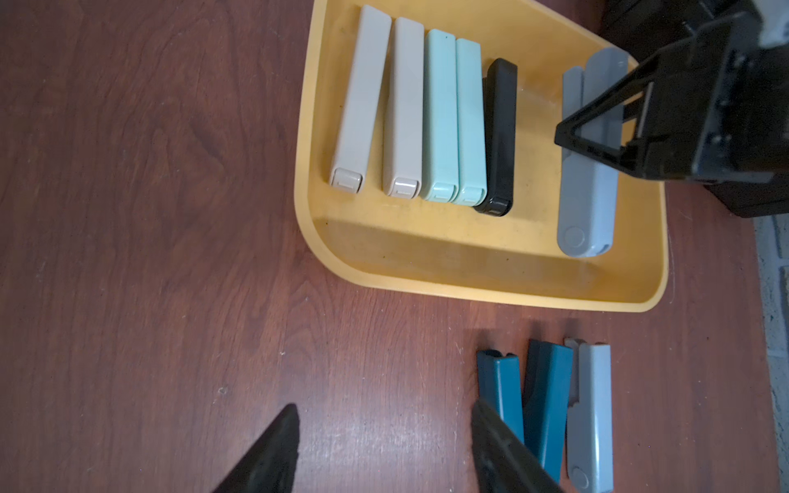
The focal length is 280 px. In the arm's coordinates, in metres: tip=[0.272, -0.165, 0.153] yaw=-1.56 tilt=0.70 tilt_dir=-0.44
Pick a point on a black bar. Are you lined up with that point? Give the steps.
Black bar: at (500, 136)
Where the gripper would land if lowered straight down: (331, 341)
Gap right in the image ≈ 0.145 m
Gap up in the image ≈ 0.172 m
Image right, in the arm's axes = (cos(yaw), sin(yaw)) = (cos(-1.56), sin(-1.56)) = (0.011, -1.000)
Image up, in the arm's axes = (-sin(yaw), cos(yaw)) = (1.000, 0.011)
Move = gap right * image right + gap up * image up = 0.145 * (0.011, -1.000) + 0.172 * (1.000, 0.011) = (0.174, -0.143) m
Goal = tip + move = (0.272, -0.165) + (0.174, -0.143) = (0.446, -0.308) m
Length of the move = sqrt(0.174^2 + (-0.143)^2) = 0.225 m
Lined up (within 0.02 m)? 0.225 >= 0.02, so no
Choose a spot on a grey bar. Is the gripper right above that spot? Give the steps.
Grey bar: at (587, 204)
Where the gripper would land if lowered straight down: (331, 341)
Gap right in the image ≈ 0.176 m
Gap up in the image ≈ 0.098 m
Image right, in the arm's axes = (cos(yaw), sin(yaw)) = (cos(-1.56), sin(-1.56)) = (0.011, -1.000)
Image up, in the arm's axes = (-sin(yaw), cos(yaw)) = (1.000, 0.011)
Move = gap right * image right + gap up * image up = 0.176 * (0.011, -1.000) + 0.098 * (1.000, 0.011) = (0.100, -0.175) m
Goal = tip + move = (0.272, -0.165) + (0.100, -0.175) = (0.372, -0.340) m
Length of the move = sqrt(0.100^2 + (-0.175)^2) = 0.202 m
Lined up (within 0.02 m)? 0.202 >= 0.02, so no
